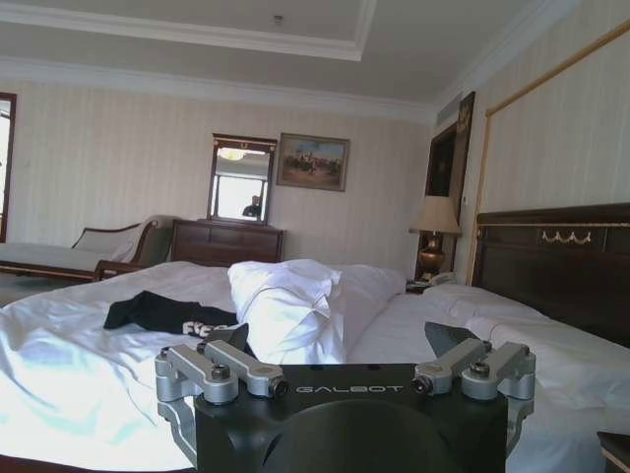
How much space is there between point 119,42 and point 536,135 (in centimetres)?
361.0

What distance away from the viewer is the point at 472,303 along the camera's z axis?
1.94 metres

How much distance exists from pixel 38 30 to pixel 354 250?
3718 mm

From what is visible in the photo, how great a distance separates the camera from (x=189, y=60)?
12.597 ft

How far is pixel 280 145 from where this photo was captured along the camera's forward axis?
4406mm

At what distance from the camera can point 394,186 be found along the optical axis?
4.45m

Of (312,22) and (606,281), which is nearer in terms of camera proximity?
(606,281)

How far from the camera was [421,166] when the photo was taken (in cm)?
444.1

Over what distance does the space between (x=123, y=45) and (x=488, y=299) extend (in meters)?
3.85

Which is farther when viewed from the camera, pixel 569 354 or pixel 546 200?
pixel 546 200

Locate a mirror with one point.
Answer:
(242,179)

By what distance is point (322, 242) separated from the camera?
4.47m

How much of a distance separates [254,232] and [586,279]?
2.97 metres

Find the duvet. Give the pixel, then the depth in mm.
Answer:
(284, 308), 918 mm

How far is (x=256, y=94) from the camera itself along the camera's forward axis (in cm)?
438.6

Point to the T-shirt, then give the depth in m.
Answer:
[162,313], 1.205 m

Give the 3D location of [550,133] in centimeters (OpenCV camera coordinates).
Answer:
(126.6, -58.2, 207.9)

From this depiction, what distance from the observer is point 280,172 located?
4424 mm

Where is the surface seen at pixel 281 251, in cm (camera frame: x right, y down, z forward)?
(-36.6, 10.8, 405.2)

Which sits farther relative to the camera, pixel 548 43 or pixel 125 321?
pixel 548 43
